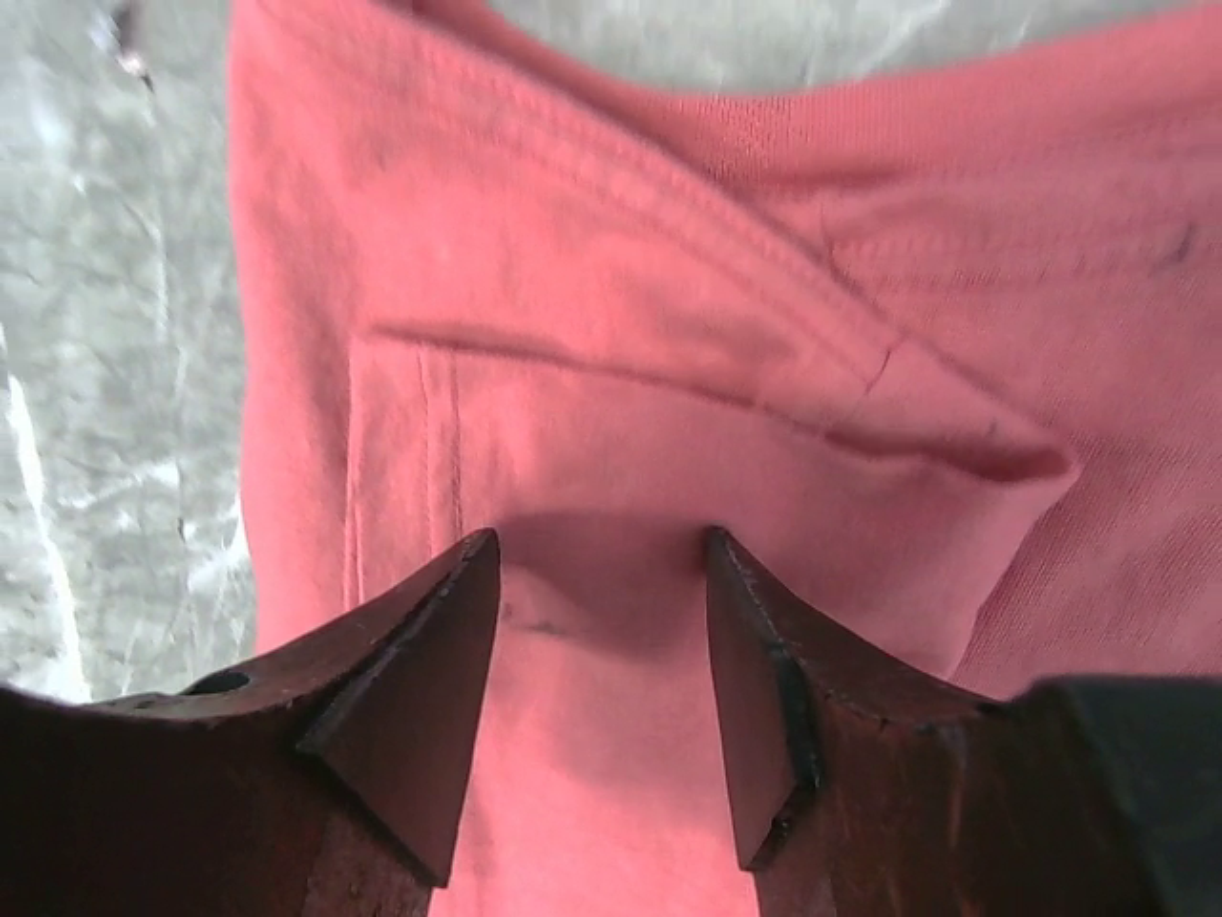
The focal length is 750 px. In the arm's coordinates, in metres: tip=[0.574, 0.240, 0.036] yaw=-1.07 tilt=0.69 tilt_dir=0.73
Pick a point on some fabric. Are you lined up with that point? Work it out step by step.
Fabric: at (888, 325)
Spot straight below the gripper: (604, 540)
Offset right in the image ≈ 0.054 m
Offset up in the image ≈ 0.044 m
Image right, in the arm's axes = (cos(yaw), sin(yaw)) = (cos(-1.07), sin(-1.07)) = (0.480, -0.877)
Image up, in the arm's axes = (-sin(yaw), cos(yaw)) = (0.877, 0.480)
Move = offset right × image right + offset up × image up = 0.054 × (0.480, -0.877) + 0.044 × (0.877, 0.480) = (0.065, -0.026) m
Target = tip + move = (0.574, 0.240) + (0.065, -0.026) = (0.639, 0.214) m
Length of the move = √(0.065² + (-0.026)²) = 0.070 m
Lined up (within 0.02 m)? 0.070 ≥ 0.02, so no
